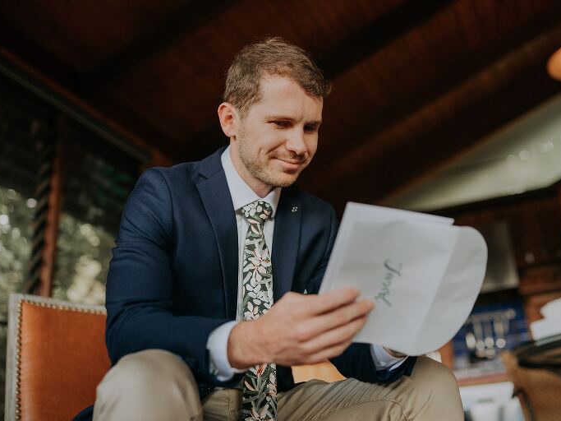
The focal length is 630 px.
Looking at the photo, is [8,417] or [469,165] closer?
[8,417]

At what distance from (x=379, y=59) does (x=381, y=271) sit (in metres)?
4.16

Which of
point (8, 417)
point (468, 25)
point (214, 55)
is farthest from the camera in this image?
point (468, 25)

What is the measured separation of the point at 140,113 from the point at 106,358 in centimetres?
303

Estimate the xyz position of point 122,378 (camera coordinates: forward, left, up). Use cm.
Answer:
(79, 20, -21)

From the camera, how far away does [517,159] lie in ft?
21.1

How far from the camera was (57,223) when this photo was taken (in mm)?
3539

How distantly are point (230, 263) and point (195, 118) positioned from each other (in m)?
3.36

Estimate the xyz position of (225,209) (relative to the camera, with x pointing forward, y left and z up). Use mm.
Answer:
(1251, 109, 2)

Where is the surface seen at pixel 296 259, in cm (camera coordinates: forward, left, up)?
(129, -3, -10)

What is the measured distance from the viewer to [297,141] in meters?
1.26

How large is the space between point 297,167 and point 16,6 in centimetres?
258

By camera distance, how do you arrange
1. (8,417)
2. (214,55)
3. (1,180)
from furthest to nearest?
(214,55) → (1,180) → (8,417)

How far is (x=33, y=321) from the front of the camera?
1298mm

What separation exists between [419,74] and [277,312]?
4689 mm

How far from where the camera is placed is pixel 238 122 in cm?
136

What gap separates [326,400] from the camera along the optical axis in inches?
46.1

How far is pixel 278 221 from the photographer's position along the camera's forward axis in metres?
1.32

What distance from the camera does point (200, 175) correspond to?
1.31m

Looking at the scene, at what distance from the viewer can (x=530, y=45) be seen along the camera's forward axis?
5449 millimetres

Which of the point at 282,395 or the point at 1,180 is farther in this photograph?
the point at 1,180

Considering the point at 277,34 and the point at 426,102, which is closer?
the point at 277,34

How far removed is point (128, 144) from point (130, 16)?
0.97 m
